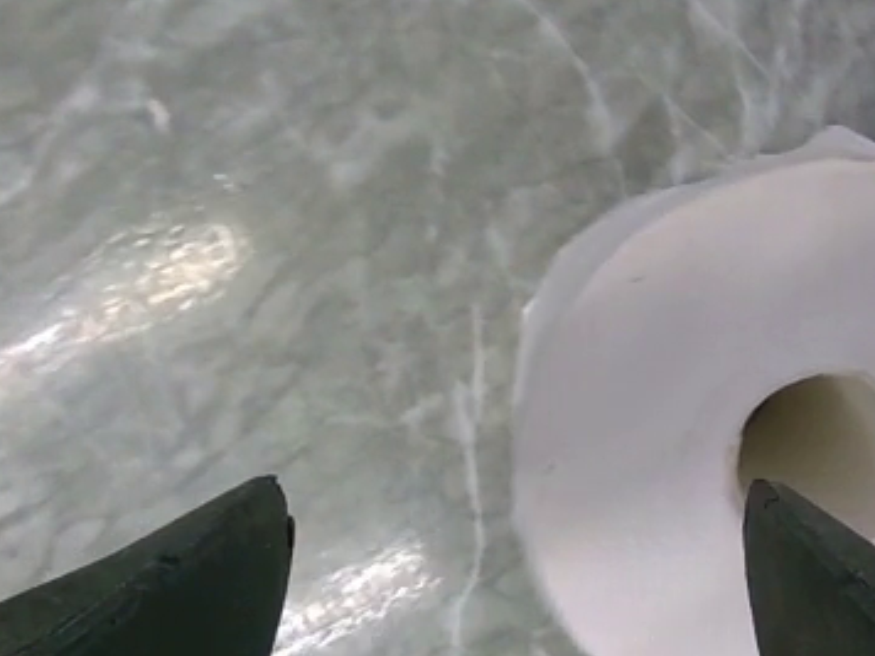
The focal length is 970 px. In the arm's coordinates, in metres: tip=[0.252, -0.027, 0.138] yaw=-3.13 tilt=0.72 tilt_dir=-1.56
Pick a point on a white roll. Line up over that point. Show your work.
White roll: pixel (849, 305)
Spot straight below the gripper: (519, 467)
Gap right in the picture ≈ 0.056 m
Gap up in the picture ≈ 0.029 m
Picture right, in the arm's axes = (cos(yaw), sin(yaw)) = (cos(-3.13), sin(-3.13)) = (-1.000, -0.012)
Picture up, in the arm's axes = (-sin(yaw), cos(yaw)) = (0.012, -1.000)
Move = gap right × picture right + gap up × picture up = 0.056 × (-1.000, -0.012) + 0.029 × (0.012, -1.000) = (-0.056, -0.030) m
Target = tip + move = (0.252, -0.027) + (-0.056, -0.030) = (0.196, -0.057) m
Length of the move = √((-0.056)² + (-0.030)²) = 0.064 m
Lined up to begin with (within 0.02 m)? 0.064 ≥ 0.02, so no
